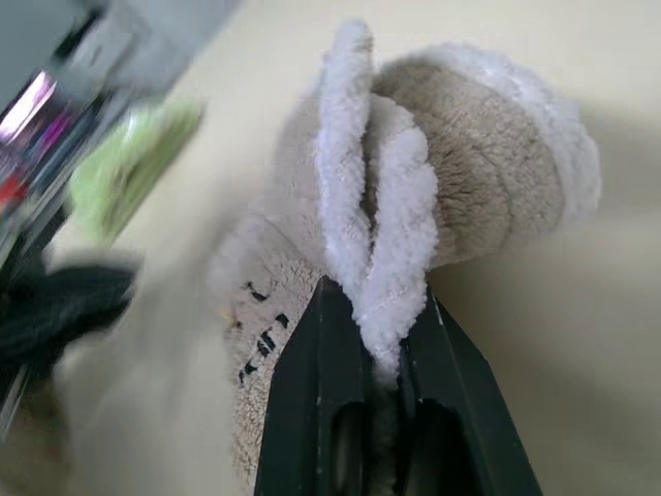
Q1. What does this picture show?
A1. A black gripper is pinching the white fuzzy edge of a beige cloth item above a pale surface, with a blurry green item and other clutter to the left.

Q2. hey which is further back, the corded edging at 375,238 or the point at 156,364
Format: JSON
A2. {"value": "point at 156,364"}

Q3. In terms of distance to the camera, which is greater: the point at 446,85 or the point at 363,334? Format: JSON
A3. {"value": "point at 446,85"}

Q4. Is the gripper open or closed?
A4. Closed on the fabric

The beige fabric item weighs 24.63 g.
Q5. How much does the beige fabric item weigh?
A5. 24.63 g

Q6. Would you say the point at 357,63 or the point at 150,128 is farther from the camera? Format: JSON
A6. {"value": "point at 150,128"}

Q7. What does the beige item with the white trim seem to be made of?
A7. It seems to be made of soft, fluffy fabric like terry cloth or plush.

